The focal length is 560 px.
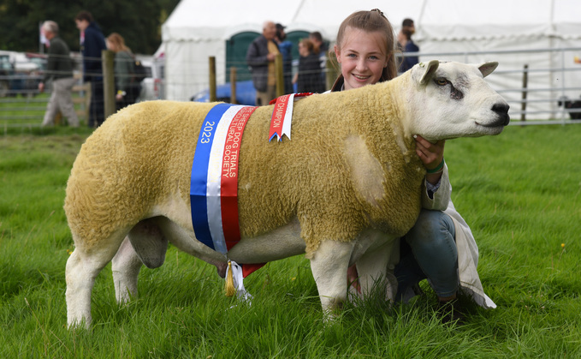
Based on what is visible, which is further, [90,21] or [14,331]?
[90,21]

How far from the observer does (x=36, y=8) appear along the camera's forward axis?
33625mm

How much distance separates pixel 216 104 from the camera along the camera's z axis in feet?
8.30

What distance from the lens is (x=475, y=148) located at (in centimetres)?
724

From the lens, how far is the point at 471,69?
84.2 inches

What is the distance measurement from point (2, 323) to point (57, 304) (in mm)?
237

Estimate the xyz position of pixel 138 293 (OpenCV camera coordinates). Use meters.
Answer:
(-0.74, 0.56, 2.73)

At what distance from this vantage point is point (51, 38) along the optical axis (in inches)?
389

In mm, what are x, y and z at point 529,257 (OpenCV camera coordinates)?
(1409, 460, 3299)

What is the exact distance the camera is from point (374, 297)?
2473mm

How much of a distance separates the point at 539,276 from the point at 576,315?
477 mm

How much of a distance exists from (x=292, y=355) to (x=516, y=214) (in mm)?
2581

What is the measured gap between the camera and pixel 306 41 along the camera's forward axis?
923 centimetres

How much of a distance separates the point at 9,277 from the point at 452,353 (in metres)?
2.28

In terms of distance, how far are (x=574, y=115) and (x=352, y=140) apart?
10.8 metres

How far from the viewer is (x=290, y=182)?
2244mm

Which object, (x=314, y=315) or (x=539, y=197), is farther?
(x=539, y=197)

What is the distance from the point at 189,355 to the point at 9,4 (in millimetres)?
39115

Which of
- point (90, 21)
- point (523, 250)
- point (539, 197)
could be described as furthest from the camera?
point (90, 21)

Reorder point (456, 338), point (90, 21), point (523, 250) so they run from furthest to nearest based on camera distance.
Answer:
point (90, 21) > point (523, 250) > point (456, 338)

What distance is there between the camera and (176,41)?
14.8 metres

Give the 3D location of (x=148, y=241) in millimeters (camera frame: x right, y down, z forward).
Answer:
(-638, 277, 2512)

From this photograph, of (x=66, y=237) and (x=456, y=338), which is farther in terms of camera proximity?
(x=66, y=237)
